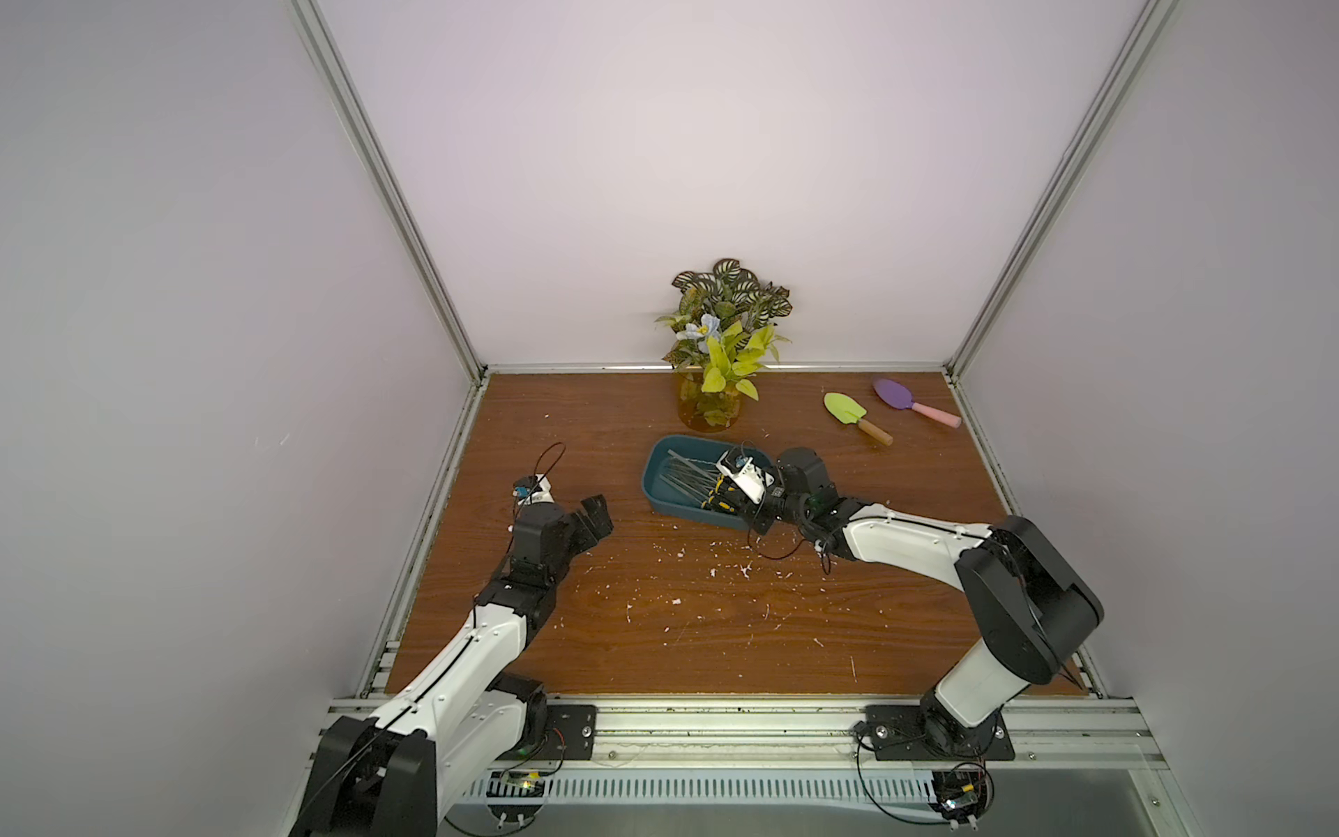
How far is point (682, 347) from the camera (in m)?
1.048
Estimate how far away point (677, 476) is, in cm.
104.1
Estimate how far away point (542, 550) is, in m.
0.653
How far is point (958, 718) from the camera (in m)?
0.628
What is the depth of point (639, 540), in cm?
95.6
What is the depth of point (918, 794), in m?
0.709
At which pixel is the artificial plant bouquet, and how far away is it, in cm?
(725, 318), 106.0 cm
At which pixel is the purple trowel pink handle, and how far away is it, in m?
(890, 391), 1.190 m
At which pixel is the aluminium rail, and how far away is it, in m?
(615, 733), 0.770 m
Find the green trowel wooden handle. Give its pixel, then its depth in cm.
(849, 411), 115.3 cm
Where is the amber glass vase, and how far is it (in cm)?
(710, 413), 112.0 cm
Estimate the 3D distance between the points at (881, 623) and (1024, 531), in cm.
42.9
